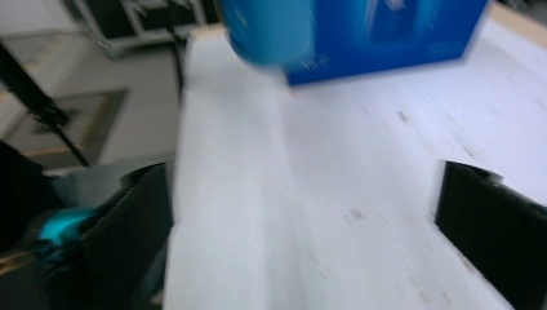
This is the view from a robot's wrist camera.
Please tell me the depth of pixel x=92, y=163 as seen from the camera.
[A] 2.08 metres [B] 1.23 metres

B

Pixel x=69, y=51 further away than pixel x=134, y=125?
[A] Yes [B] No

A

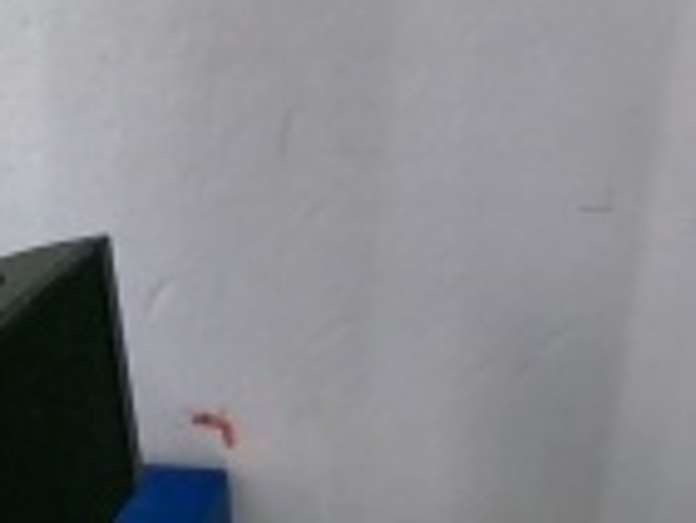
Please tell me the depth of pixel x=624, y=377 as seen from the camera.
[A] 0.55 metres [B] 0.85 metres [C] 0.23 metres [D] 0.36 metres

C

